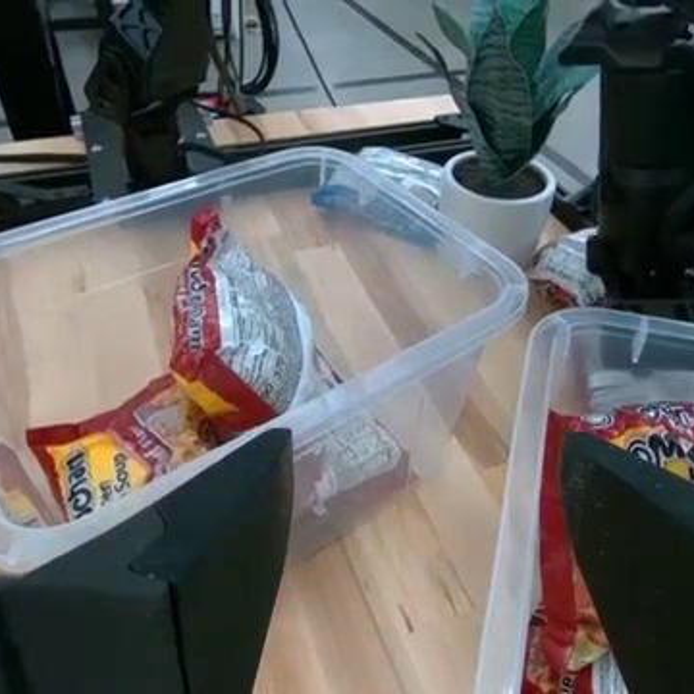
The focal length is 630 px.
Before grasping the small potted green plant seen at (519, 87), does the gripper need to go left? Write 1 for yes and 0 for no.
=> 0
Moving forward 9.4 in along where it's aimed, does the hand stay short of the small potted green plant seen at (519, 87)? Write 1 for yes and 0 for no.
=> 1
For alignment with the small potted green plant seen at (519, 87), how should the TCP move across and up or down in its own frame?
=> right: 3.8 in, up: 3.0 in
